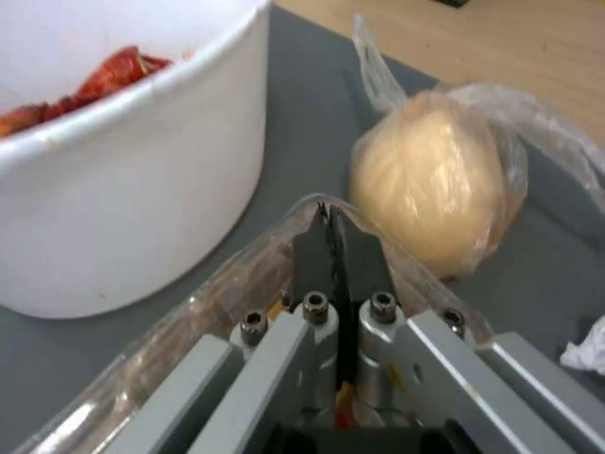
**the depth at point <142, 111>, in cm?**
Around 10.5 centimetres.

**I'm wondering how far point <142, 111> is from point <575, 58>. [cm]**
Approximately 38.1 centimetres.

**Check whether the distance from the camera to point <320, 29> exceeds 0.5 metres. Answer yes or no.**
no

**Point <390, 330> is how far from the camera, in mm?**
88 millimetres from the camera.

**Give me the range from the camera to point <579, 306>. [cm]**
The depth is 16.0 centimetres.

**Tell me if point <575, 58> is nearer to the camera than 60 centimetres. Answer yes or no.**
yes

